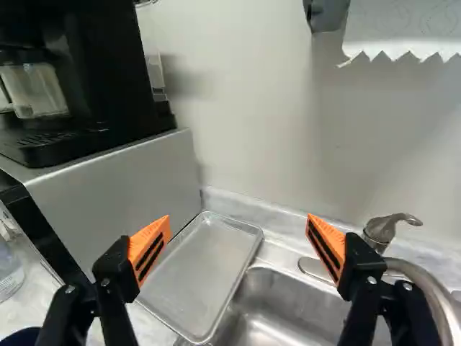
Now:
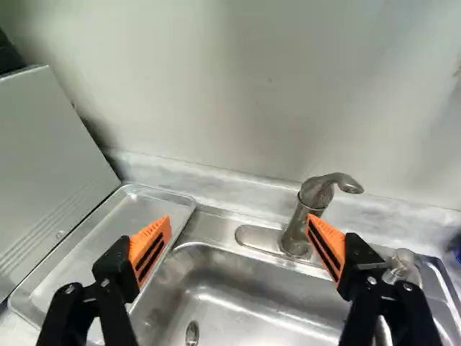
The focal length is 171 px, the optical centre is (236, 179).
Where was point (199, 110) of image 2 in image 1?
[280, 163]
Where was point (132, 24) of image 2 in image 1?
[249, 111]
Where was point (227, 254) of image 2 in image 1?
[293, 281]
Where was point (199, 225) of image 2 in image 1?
[267, 252]
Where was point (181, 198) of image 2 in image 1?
[249, 227]
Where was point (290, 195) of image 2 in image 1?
hidden
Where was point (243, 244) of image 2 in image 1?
[305, 272]
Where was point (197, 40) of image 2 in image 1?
[291, 123]
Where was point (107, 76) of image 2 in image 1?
[219, 137]
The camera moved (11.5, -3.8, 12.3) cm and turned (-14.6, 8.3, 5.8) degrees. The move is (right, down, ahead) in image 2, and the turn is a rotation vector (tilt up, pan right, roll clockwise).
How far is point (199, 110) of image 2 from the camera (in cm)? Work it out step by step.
In image 1: (280, 163)
Lens distortion: small
With the camera's turn undone = (280, 163) rotated by (14.6, -8.3, -5.8) degrees = (252, 115)
Shift in x = 252 − 199 = 53 px
Pixels from centre = 252 − 236 = 16 px
Depth = (focal length × move right − pixels from centre × move ahead) ÷ shift = (171 × 11.5 − 16 × 12.3) ÷ 53 = (1966.5 − 196.8) ÷ 53 = 1769.7 ÷ 53 = 33.4 cm
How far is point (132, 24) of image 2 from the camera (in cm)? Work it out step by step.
In image 1: (249, 111)
Lens distortion: too large to triangulate
Estimated depth ≈ 26.6 cm
